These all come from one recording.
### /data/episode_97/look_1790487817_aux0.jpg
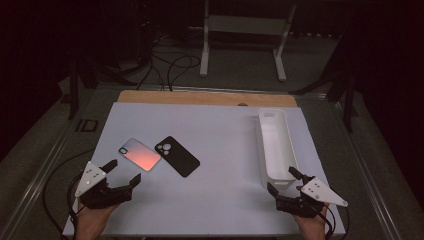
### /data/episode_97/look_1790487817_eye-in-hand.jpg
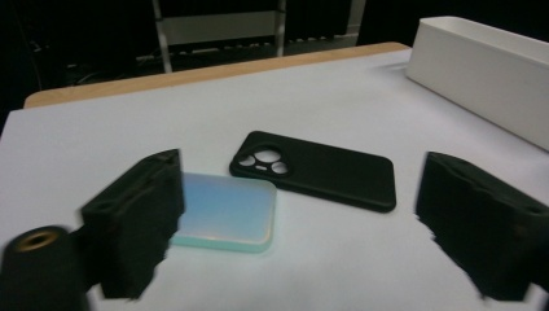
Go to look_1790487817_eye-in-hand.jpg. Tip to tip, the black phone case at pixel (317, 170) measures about 163 mm.
